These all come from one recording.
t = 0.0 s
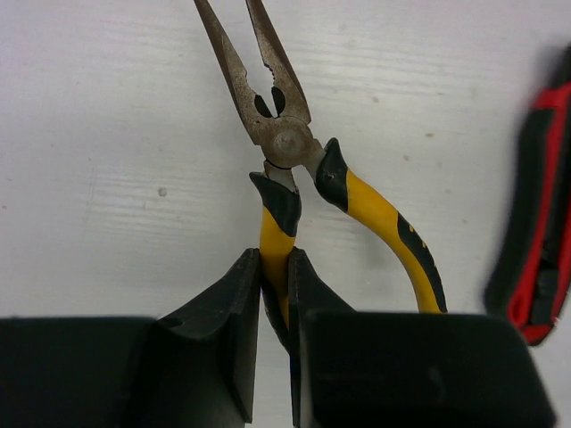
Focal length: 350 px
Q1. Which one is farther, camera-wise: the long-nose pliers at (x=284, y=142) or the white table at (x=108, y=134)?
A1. The white table.

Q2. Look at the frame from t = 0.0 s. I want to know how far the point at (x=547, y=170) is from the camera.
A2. 6.6 inches.

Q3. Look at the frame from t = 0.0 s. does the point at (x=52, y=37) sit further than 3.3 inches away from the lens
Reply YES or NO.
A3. YES.

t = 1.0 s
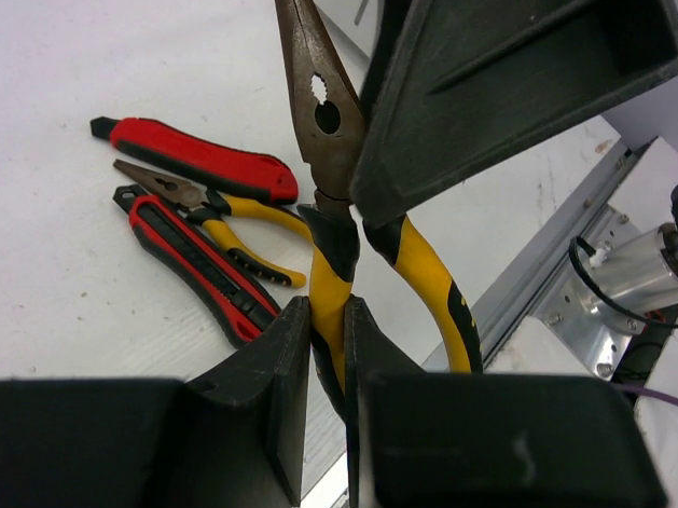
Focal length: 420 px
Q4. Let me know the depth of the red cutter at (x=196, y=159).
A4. 12.2 inches.

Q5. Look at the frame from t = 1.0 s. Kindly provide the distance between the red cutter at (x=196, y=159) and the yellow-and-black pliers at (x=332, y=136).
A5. 8.7 inches.

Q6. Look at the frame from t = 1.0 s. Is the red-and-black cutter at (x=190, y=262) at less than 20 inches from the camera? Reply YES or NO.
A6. YES.

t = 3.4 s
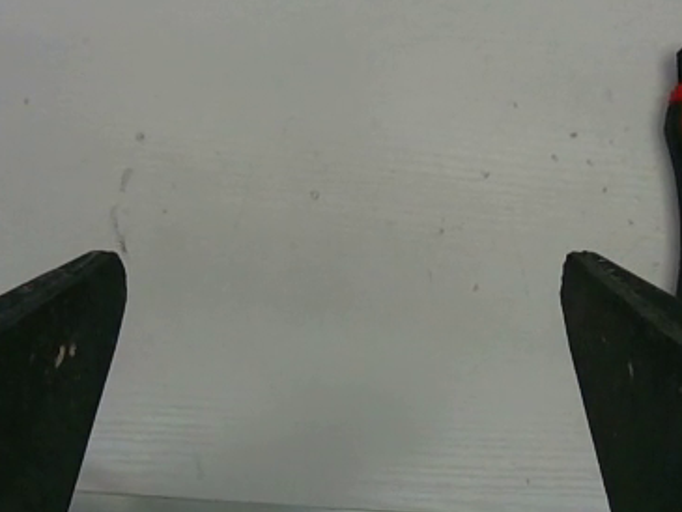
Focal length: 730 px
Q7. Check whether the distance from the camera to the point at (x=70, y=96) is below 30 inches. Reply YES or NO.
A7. YES.

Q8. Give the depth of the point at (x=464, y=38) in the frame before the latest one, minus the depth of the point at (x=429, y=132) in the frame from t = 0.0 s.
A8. -3.1 inches.

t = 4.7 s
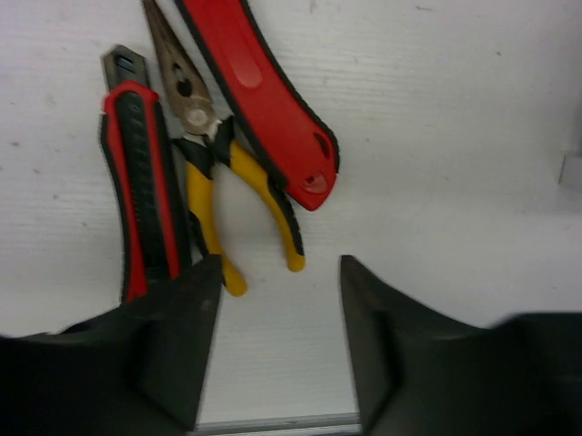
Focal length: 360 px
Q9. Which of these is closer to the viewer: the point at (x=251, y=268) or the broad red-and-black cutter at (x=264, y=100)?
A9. The broad red-and-black cutter at (x=264, y=100).

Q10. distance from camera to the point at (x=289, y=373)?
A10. 9.6 inches.

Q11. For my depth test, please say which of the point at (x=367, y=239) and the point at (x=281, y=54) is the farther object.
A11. The point at (x=367, y=239).

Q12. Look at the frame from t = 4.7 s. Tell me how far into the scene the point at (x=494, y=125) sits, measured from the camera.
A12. 8.6 inches.

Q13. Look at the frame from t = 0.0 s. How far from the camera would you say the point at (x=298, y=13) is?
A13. 6.1 inches.

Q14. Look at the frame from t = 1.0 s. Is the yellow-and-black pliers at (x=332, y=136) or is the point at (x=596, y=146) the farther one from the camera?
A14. The point at (x=596, y=146).

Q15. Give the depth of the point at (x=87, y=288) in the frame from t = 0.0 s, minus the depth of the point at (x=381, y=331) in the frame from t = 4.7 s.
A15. 3.8 inches.

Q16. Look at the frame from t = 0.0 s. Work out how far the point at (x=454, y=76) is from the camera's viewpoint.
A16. 6.7 inches.

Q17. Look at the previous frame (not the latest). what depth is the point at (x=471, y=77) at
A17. 14.2 inches.

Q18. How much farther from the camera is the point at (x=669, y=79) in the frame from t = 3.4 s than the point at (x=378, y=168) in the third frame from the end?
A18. 10.2 inches.

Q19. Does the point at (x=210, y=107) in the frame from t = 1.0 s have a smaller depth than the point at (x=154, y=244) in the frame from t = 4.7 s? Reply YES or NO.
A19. NO.

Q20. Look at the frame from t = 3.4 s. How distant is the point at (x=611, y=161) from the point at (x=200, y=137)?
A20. 8.1 inches.

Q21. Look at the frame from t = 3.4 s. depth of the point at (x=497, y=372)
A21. 13.8 inches.

